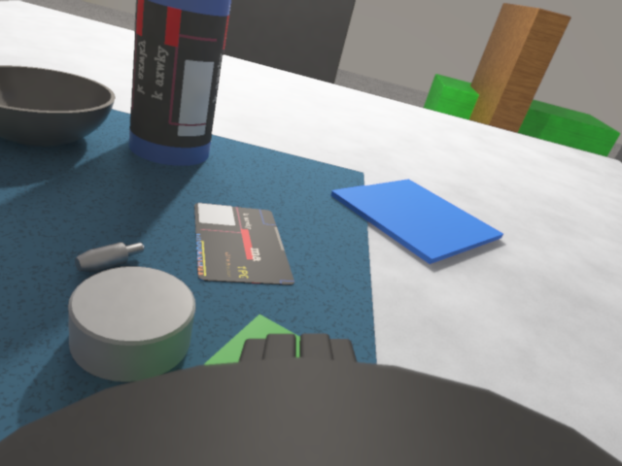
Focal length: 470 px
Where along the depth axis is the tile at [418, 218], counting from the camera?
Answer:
0.377 metres
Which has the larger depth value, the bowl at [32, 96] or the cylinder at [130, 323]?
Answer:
The bowl
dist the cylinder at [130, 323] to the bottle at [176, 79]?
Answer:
0.210 metres
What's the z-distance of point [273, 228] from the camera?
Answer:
0.316 metres
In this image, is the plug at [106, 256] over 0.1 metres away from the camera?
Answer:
Yes
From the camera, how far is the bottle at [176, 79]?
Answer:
0.332 metres
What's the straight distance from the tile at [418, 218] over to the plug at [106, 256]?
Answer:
0.236 metres
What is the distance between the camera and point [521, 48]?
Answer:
1.904 metres
